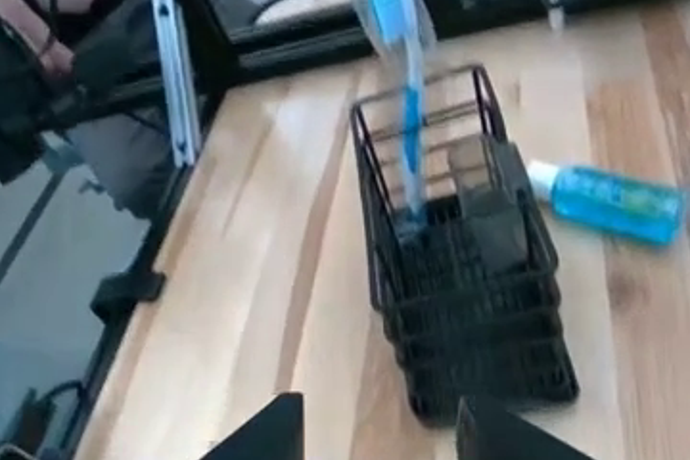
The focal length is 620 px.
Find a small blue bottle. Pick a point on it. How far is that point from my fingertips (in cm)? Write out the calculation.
Where the fingertips would meet: pixel (383, 419), depth ≈ 10.9 cm
Small blue bottle: pixel (635, 207), depth ≈ 33.8 cm
Forward = object depth − fingertip depth = 33.8 − 10.9 = 22.9 cm
Right of the fingertips ≈ 16.0 cm
Down from the fingertips ≈ -7.6 cm
Total distance = √(forward² + right² + down²) = √(22.9² + 16.0² + (-7.6)²) = 29.0 cm
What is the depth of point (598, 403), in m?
0.30
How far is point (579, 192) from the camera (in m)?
0.36
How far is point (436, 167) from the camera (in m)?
0.42
